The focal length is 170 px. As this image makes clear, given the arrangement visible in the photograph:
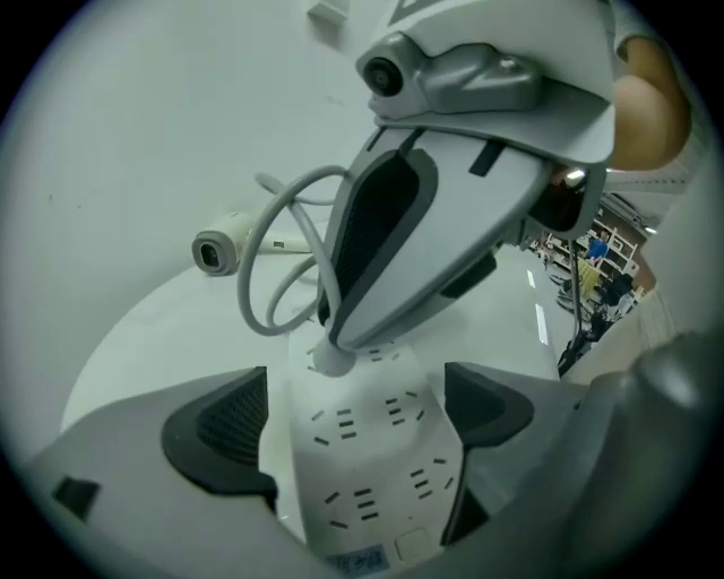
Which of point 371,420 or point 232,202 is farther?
point 232,202

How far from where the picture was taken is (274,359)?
0.135 m

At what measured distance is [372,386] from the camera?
10.4 centimetres

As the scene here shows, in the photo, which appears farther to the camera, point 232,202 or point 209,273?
point 232,202

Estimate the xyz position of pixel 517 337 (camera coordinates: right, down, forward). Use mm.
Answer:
(190, 62, 162)

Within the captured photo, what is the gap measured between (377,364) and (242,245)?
0.272 m

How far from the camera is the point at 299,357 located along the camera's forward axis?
0.115 metres

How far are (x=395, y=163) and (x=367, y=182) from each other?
2.1 cm

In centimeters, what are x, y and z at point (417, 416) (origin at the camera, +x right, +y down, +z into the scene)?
(3.5, 8.0, 8.8)

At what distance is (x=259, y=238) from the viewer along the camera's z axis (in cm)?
7.5

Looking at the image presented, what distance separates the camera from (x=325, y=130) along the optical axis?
0.313 metres

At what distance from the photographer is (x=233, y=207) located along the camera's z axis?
266 millimetres

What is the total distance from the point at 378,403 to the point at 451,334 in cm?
11.4

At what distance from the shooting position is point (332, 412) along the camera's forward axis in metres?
0.088

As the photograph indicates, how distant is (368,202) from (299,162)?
342 mm

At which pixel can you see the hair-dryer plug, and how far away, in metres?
(332, 360), 0.103 metres

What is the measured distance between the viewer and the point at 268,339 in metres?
0.149
